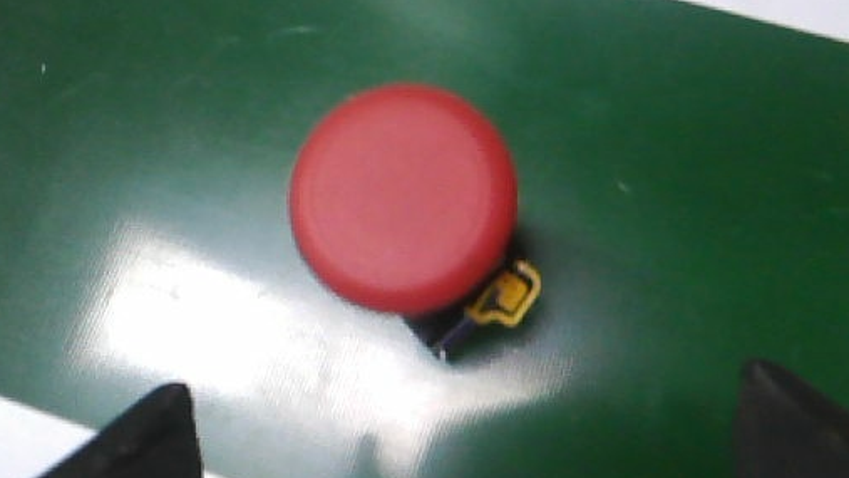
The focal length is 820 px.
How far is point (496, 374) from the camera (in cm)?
19.9
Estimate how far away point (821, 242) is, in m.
0.20
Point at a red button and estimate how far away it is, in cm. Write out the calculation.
Position in the image: (402, 190)
Endpoints: (323, 280), (485, 117)
Span in the image = √((485 - 323)² + (280 - 117)²) = 230 px
True span ≈ 3.8 cm
Depth = focal length × true span / span in the image = 820 × 3.8 / 230 = 13.5 cm
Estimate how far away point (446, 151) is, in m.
0.14
